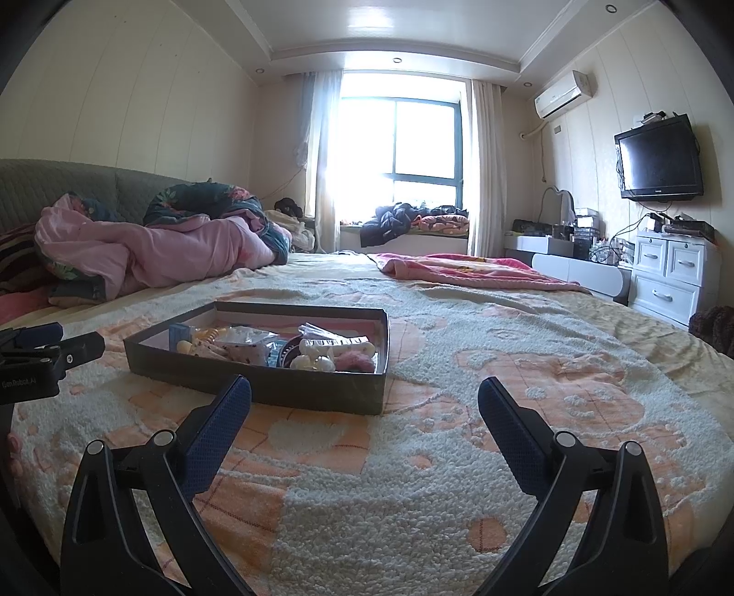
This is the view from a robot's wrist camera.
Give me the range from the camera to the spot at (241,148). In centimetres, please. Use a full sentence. The photo places the spot at (241,148) at a depth of 255.2 cm.
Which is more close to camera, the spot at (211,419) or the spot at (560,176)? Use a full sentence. Looking at the spot at (211,419) and the spot at (560,176), the camera sits closer to the spot at (211,419).
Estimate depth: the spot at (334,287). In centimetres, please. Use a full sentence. The spot at (334,287) has a depth from the camera of 75.6 cm.
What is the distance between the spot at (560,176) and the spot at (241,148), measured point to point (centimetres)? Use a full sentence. From the spot at (560,176) to the spot at (241,148) it is 339.0 cm.
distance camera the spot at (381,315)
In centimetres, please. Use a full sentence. The estimated depth of the spot at (381,315) from the camera is 43.4 cm.
